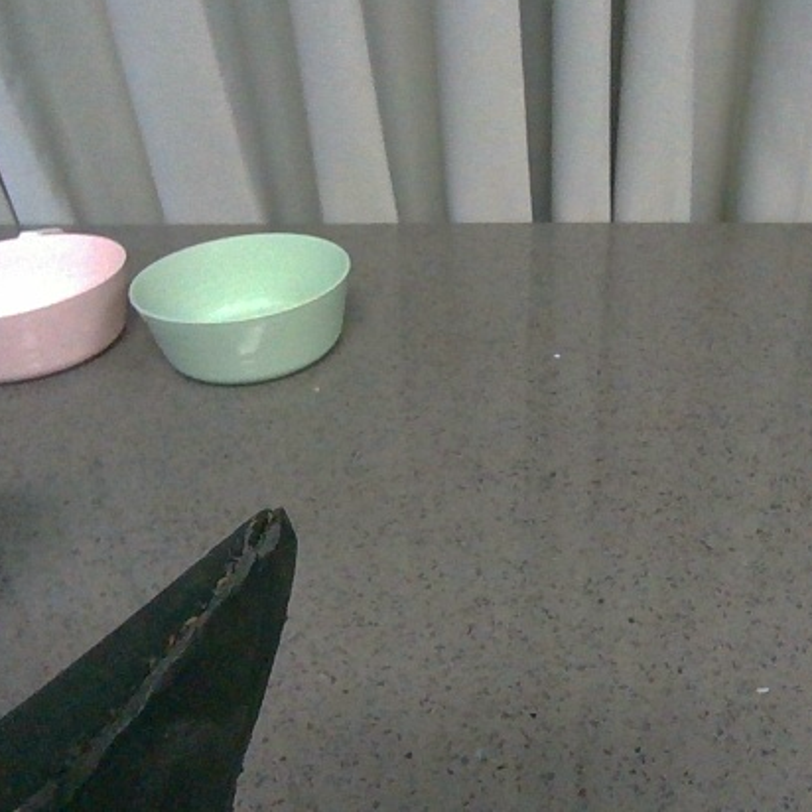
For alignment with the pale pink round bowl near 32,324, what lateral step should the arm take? 26.9 cm left
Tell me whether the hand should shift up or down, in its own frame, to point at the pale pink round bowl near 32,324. down
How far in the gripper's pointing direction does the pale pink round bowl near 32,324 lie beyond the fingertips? 28.4 cm
